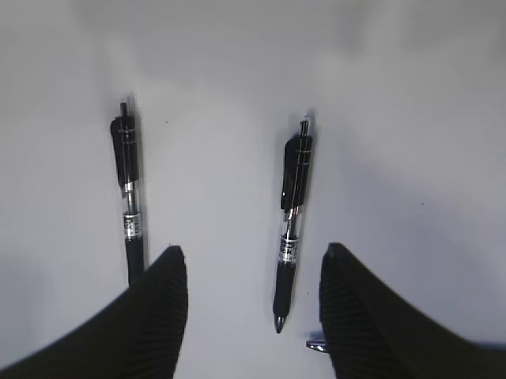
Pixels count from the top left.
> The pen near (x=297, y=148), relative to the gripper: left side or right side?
Right.
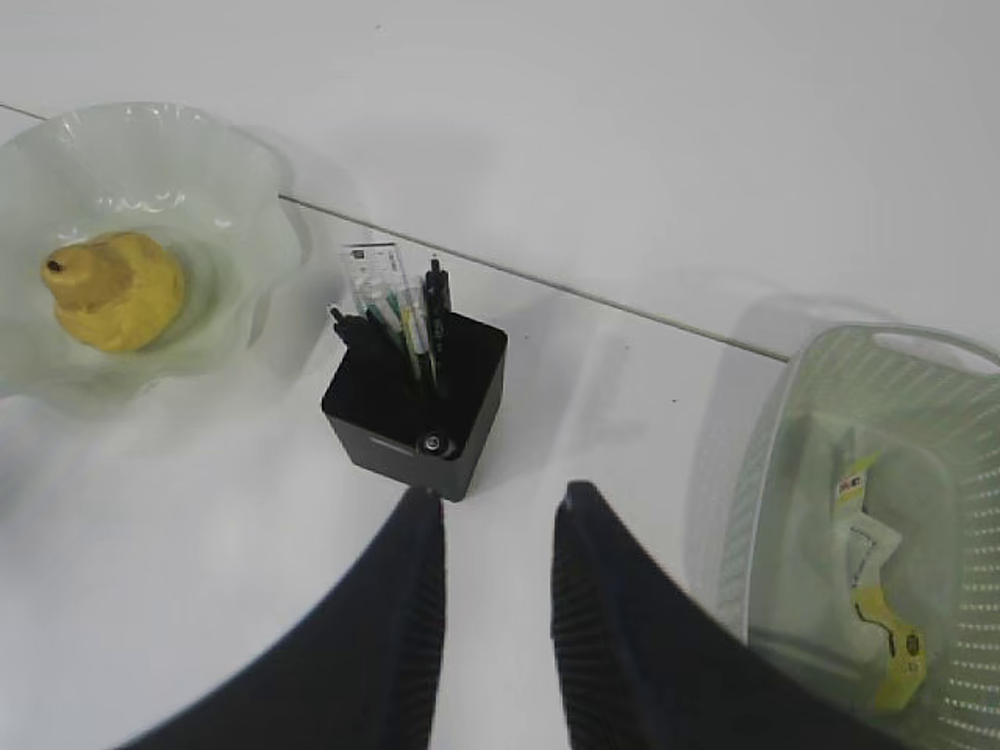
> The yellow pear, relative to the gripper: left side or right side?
Left.
